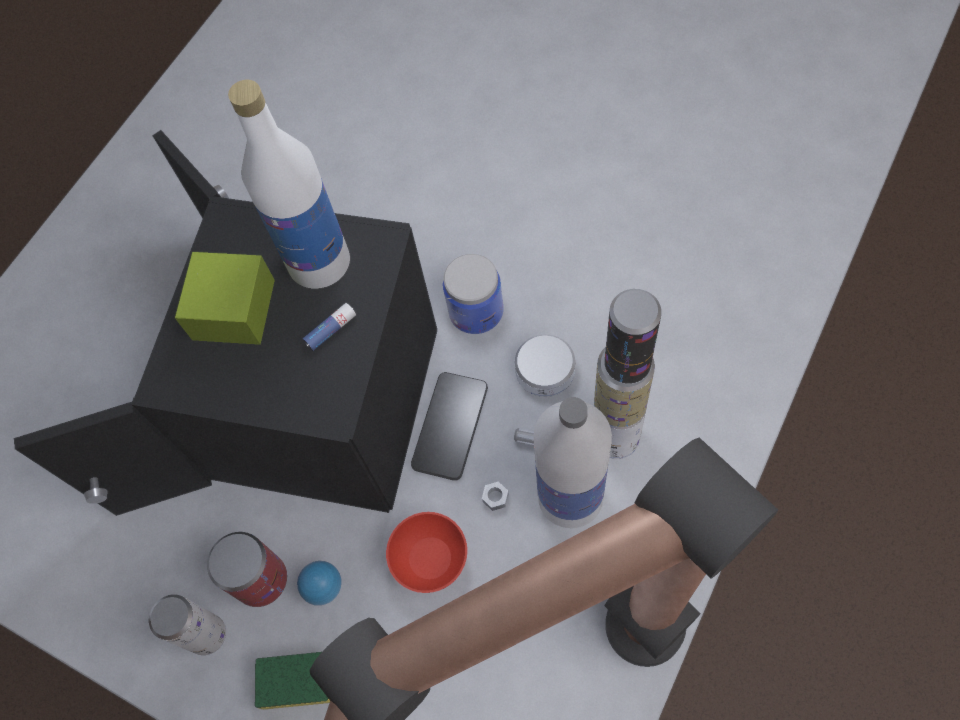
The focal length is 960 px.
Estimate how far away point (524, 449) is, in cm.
132.8
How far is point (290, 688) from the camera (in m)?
1.188
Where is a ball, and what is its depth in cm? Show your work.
Location: (319, 583)
Opposite edges: (303, 598), (334, 567)
Span in the image = sqrt((334 - 303)**2 + (598 - 567)**2) = 44 px
Actual span ~ 5.4 cm
Distance from the camera = focal length * actual span / span in the image = 960 * 5.4 / 44 = 117.8 cm
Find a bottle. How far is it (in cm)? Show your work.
Location: (571, 462)
Opposite edges: (535, 462), (608, 462)
Span in the image = 608 - 535 = 73 px
Actual span ~ 8.2 cm
Distance from the camera = focal length * actual span / span in the image = 960 * 8.2 / 73 = 107.8 cm
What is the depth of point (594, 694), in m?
1.187
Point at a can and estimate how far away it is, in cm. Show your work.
Location: (545, 365)
Opposite edges: (545, 334), (545, 396)
Span in the image = 396 - 334 = 62 px
Actual span ~ 9.0 cm
Distance from the camera = focal length * actual span / span in the image = 960 * 9.0 / 62 = 139.4 cm
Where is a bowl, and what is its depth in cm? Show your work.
Location: (426, 552)
Opposite edges: (386, 552), (466, 552)
Span in the image = 466 - 386 = 80 px
Actual span ~ 10.4 cm
Distance from the camera = focal length * actual span / span in the image = 960 * 10.4 / 80 = 124.8 cm
